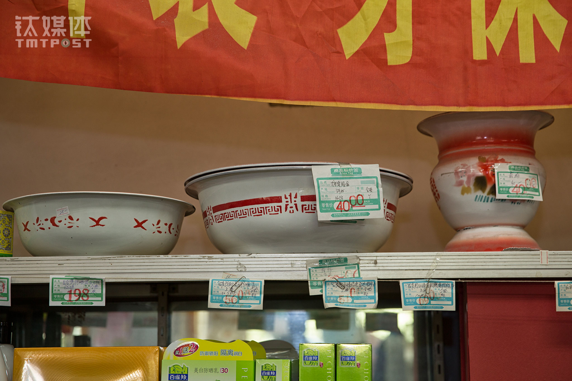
(1) wondering how long the price tag reading 198 is
I need it in m.
Solution: 0.09
(2) Can I get the width of the price tag at (348, 192) in m?
Solution: 0.11
(3) If you measured the enamel basin with red geometric border with a tape, what would you get along its longest side in m?
Solution: 0.34
(4) How far away does the price tag at (348, 192) sit from the point where this was shot in m?
Solution: 1.34
